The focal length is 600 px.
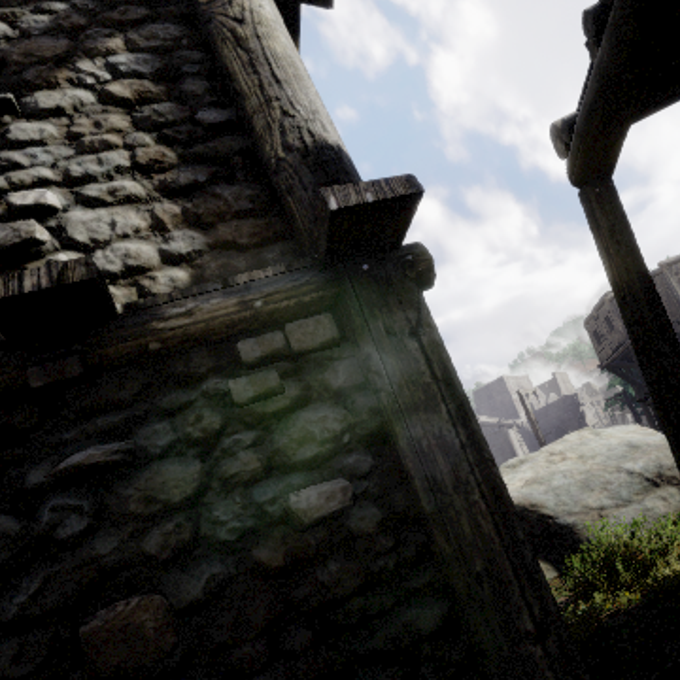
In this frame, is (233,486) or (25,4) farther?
(25,4)

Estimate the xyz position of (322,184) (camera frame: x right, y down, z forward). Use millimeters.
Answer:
(-83, -916, 3599)

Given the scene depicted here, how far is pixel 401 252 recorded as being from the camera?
3572 mm

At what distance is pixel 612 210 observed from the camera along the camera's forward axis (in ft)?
20.4

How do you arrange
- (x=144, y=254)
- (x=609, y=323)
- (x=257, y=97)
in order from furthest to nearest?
1. (x=609, y=323)
2. (x=257, y=97)
3. (x=144, y=254)

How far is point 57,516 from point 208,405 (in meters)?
0.80

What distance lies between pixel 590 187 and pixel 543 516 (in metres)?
6.19

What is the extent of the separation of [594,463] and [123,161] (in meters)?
10.5

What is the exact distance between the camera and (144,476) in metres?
3.09

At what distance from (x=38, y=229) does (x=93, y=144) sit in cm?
69

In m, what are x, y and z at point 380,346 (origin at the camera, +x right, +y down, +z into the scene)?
(0.24, 0.04, 3.28)

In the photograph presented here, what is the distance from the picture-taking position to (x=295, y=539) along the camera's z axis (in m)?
3.01

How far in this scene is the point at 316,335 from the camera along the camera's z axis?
332cm

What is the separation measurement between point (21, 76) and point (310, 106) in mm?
1770

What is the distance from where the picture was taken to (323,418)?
10.6 feet

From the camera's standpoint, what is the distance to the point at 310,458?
3151 mm

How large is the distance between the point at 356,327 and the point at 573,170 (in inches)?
169

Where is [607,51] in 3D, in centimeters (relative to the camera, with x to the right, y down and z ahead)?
(229, -247, 483)

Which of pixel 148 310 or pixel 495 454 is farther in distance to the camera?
pixel 495 454

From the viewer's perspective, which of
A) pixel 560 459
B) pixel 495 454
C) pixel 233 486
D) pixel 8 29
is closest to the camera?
pixel 233 486

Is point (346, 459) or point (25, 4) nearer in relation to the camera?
point (346, 459)

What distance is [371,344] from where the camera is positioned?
331cm

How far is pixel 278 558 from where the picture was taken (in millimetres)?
2973
